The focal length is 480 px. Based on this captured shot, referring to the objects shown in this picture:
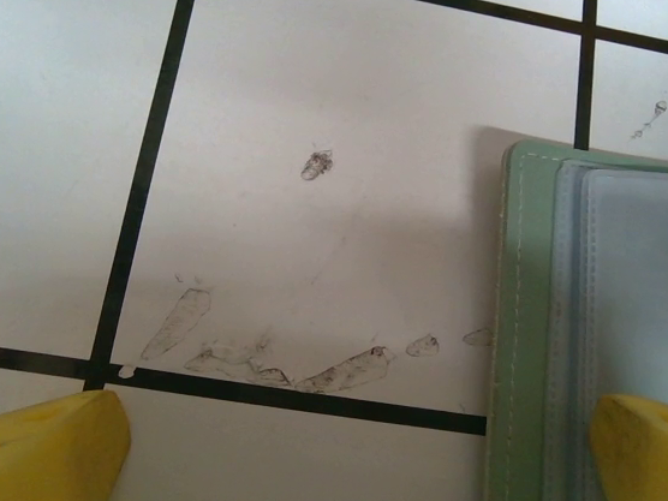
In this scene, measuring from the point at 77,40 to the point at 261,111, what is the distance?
4.5 centimetres

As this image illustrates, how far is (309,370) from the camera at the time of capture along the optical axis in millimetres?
101

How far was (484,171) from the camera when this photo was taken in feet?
0.363

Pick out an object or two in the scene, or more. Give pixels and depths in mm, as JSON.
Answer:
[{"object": "white tiled table", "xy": [329, 97], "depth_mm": 111}]

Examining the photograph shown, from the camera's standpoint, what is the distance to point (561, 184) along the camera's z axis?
105mm

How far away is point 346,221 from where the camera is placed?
10.7 centimetres

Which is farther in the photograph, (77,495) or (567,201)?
(567,201)

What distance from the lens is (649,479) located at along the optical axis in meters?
0.076

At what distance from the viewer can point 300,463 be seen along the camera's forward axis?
3.88 inches

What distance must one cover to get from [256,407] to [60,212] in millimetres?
59

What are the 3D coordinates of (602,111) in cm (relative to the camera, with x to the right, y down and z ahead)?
(6.7, -3.5, 11.5)

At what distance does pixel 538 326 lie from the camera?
0.100 m

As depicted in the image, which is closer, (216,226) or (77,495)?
(77,495)

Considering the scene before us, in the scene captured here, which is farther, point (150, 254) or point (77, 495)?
point (150, 254)

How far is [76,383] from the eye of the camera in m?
0.098

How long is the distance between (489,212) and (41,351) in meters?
0.101

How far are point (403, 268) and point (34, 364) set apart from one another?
0.079m

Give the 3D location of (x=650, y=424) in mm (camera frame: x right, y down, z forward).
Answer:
(52, 29, 76)
